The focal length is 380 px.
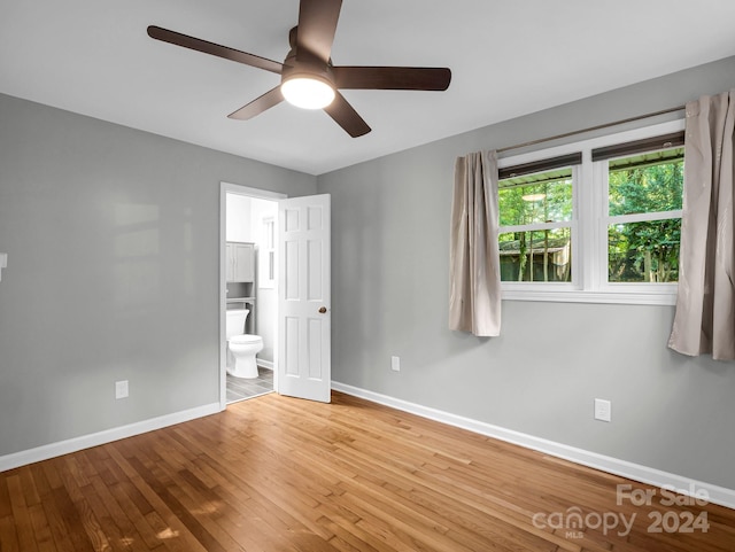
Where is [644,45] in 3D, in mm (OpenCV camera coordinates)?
(1498, -1247, 2039)

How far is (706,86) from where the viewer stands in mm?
2197

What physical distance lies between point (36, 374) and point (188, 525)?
5.42 feet

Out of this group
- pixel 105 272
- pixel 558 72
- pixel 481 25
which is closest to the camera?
pixel 481 25

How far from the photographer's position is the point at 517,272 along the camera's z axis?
9.93 ft

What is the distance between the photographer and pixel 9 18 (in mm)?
1814

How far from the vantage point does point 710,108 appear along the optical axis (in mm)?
2129

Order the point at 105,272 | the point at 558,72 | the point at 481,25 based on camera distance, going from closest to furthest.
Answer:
the point at 481,25 → the point at 558,72 → the point at 105,272

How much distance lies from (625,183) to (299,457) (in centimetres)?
294

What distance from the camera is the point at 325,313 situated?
12.6ft

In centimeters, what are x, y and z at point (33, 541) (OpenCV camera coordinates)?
(-163, 130, 185)

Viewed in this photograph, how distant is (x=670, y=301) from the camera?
230cm

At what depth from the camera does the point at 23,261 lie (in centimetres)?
260

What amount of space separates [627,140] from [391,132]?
1.72 meters

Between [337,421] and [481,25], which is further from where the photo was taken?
[337,421]

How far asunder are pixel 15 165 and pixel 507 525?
12.4 feet

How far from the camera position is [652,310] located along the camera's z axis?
2.36 meters

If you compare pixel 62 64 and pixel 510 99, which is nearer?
pixel 62 64

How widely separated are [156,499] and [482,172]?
10.2 feet

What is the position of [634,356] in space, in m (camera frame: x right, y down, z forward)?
(1.71, 0.51, 2.42)

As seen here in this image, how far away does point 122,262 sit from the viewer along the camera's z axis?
3.04m

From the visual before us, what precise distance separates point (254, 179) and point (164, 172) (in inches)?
35.3

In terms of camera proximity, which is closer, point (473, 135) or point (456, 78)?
point (456, 78)
